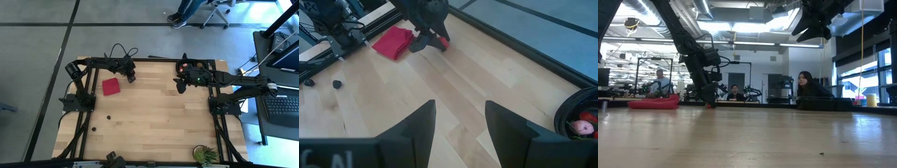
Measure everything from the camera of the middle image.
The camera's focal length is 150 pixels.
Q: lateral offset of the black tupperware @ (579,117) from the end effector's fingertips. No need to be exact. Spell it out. Two hundred thirty-three millimetres right
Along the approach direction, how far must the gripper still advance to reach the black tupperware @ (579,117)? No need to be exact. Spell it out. One hundred forty-four millimetres
